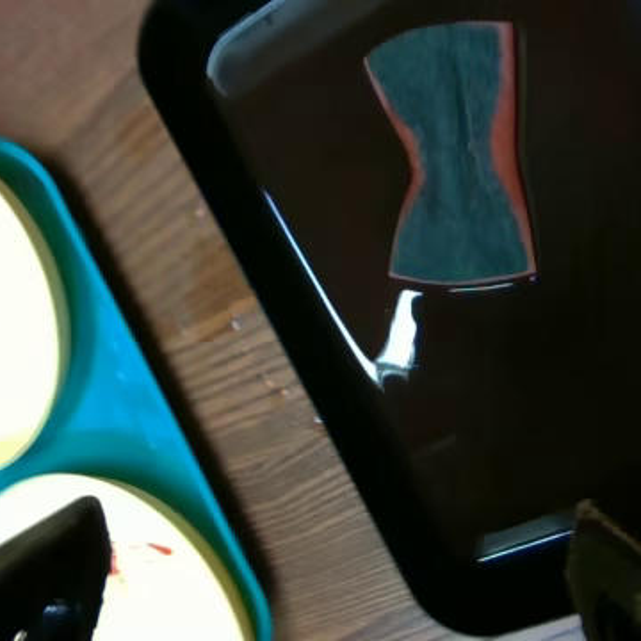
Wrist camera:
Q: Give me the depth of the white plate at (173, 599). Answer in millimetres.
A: About 288 mm
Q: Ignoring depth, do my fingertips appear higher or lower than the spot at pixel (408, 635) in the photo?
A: Higher
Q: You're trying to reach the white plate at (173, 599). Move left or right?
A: Left
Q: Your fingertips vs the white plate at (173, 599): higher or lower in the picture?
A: Higher
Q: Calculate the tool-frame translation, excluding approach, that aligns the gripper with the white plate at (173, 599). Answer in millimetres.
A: Left: 83 mm, down: 177 mm
